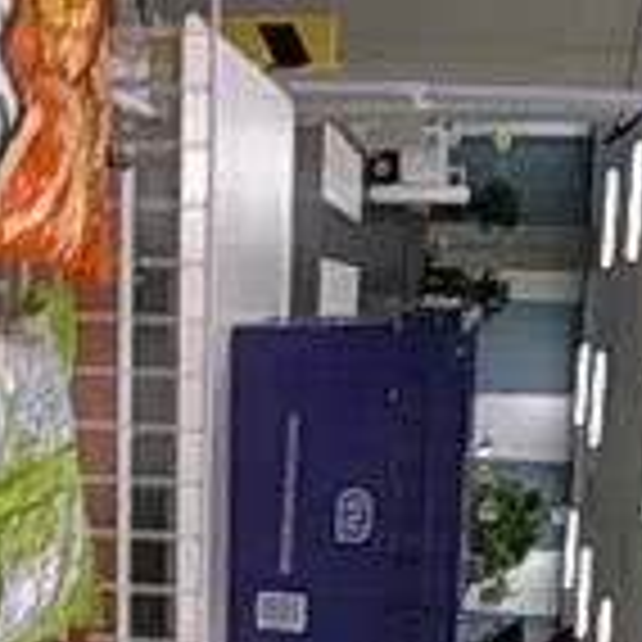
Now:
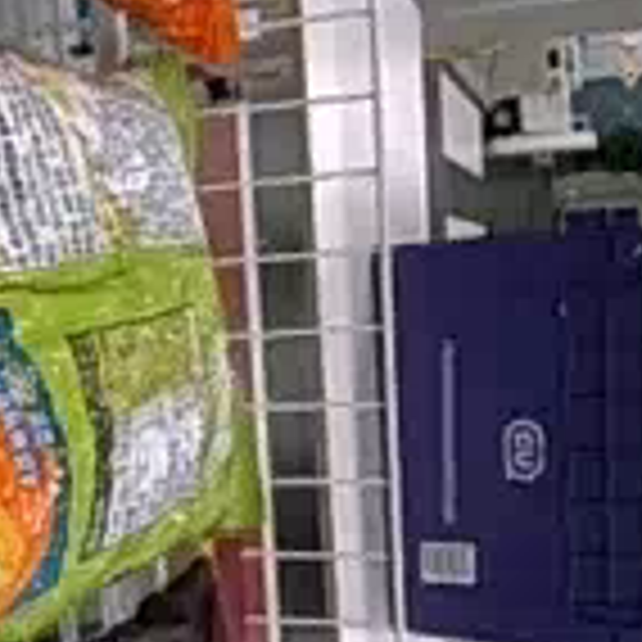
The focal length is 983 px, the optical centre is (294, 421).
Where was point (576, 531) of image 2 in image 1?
[394, 590]
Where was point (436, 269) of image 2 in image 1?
[279, 349]
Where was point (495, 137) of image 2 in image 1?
[373, 185]
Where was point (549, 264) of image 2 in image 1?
[385, 356]
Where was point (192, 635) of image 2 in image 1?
out of view
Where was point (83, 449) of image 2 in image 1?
out of view
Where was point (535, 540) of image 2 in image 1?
[359, 595]
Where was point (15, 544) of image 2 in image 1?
out of view
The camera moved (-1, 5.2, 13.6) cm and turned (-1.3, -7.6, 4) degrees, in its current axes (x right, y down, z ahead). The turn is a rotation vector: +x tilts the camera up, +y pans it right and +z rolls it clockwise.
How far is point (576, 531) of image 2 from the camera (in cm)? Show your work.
In image 1: (394, 590)
Lens distortion: small
Corrected for the turn = (394, 590) rotated by (1.3, 7.6, -4) degrees = (539, 559)
Shift in x = 539 - 576 = -37 px
Pixels from centre = 539 - 294 = 245 px
Depth = (focal length * move right - pixels from centre * move ahead) / shift = (983 * (-1) - 245 * 13.6) / (-37) = (-983 - 3332) / (-37) = -4315 / (-37) = 116.6 cm
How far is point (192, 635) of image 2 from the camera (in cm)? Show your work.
In image 1: out of view, so can't triangulate
Depth: about 31.2 cm
